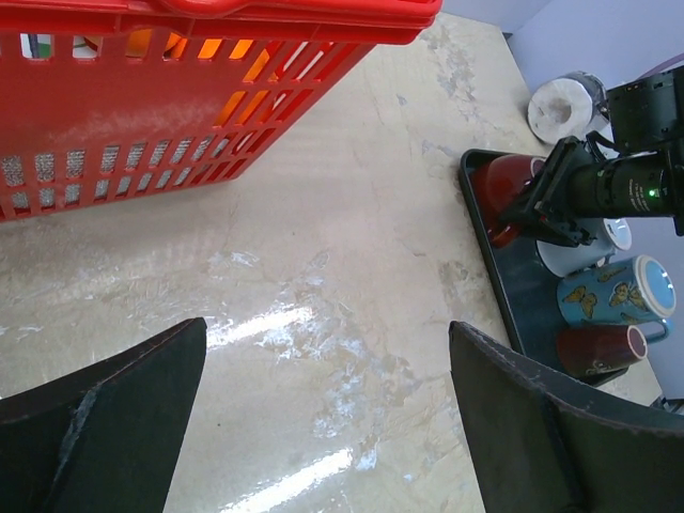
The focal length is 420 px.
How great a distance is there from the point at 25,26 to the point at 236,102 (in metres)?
0.14

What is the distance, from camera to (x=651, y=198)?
0.35 m

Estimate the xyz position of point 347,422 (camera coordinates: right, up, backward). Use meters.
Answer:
(-0.001, -0.146, -0.374)

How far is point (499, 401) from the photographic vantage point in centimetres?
10.0

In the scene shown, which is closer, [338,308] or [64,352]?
[64,352]

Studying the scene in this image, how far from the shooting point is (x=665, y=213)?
1.150ft

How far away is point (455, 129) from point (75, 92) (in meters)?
0.52

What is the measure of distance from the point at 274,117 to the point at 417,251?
0.848ft

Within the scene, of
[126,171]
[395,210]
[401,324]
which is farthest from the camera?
[395,210]

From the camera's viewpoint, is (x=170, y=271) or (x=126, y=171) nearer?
(x=126, y=171)

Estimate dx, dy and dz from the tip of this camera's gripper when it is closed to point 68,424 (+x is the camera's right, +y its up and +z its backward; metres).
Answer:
(-0.042, -0.005, 0.075)

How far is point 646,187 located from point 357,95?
326 millimetres

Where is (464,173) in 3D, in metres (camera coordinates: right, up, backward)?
(0.151, 0.113, -0.544)

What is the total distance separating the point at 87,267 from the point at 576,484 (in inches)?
13.16

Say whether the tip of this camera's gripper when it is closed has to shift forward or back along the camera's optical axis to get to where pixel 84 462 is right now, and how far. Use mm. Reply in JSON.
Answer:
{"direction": "back", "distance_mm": 70}

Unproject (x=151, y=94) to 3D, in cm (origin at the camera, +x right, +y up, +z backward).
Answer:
(-9.6, 8.0, -20.0)

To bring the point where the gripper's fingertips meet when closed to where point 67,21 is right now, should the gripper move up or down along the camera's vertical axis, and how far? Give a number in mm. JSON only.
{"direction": "up", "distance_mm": 97}

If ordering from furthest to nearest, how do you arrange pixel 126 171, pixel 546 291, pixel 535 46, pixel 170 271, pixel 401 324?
1. pixel 535 46
2. pixel 546 291
3. pixel 401 324
4. pixel 170 271
5. pixel 126 171

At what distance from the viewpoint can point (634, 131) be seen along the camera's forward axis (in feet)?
1.13

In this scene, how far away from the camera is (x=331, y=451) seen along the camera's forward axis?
1.174 ft

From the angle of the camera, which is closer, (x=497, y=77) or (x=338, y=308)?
(x=338, y=308)

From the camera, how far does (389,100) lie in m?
0.55

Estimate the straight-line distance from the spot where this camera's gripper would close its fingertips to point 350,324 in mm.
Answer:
262

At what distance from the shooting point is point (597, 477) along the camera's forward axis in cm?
6.2

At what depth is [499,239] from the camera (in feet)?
1.74

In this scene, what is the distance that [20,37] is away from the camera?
0.458 feet

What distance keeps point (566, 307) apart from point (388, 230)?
300mm
